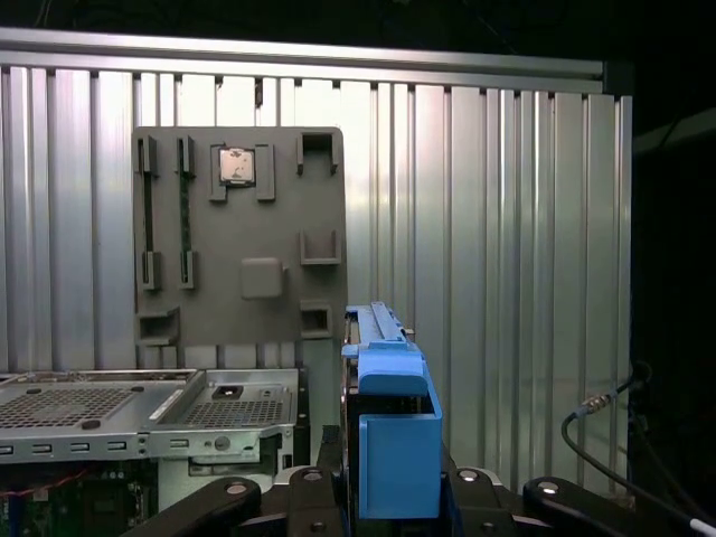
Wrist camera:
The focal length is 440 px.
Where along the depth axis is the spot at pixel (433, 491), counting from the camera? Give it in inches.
4.2 in or so.
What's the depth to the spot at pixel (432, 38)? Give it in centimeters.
I'd say 132.2 cm.
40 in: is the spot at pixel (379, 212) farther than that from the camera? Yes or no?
No.
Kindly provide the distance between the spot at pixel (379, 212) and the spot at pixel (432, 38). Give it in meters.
Around 1.088 m, point to point.
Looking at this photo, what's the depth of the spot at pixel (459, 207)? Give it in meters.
About 0.479 m.
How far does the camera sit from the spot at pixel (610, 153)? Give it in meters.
Estimated at 0.498 m.
